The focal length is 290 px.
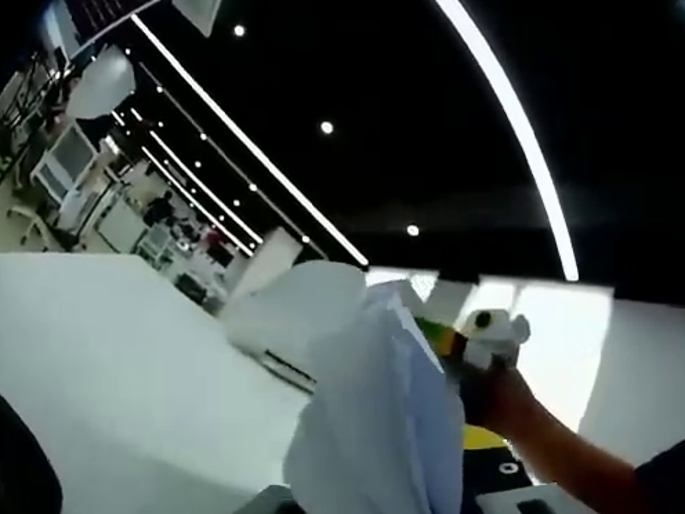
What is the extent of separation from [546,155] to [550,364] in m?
1.967

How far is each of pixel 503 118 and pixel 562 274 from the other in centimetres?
198.8

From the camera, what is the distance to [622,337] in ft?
5.567

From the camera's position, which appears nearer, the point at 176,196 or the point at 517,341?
the point at 517,341

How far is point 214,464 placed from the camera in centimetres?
15.5

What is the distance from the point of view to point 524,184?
2354 millimetres

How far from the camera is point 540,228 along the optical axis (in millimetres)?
2636

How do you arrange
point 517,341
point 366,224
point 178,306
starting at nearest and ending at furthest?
point 517,341, point 178,306, point 366,224

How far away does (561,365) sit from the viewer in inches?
80.13

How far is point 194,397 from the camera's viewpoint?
0.250 metres

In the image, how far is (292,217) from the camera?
5.825m

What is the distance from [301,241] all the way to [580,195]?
18.431ft

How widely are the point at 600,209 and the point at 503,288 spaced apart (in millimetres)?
1620

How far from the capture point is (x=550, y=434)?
8.25 inches

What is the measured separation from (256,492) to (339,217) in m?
4.745

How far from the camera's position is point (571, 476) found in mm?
159

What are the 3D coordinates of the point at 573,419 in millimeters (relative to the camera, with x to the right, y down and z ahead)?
(1924, 1392, 1610)

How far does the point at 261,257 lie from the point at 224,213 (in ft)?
4.724

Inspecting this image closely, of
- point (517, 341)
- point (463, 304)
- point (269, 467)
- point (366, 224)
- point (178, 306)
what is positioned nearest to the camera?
point (269, 467)

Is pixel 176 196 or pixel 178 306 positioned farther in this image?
pixel 176 196

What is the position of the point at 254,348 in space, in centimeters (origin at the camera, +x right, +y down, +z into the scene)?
(-26.8, 25.9, 80.4)

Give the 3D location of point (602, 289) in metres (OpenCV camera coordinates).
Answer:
(2.725, 0.284, 2.160)

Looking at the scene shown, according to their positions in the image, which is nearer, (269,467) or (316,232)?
(269,467)
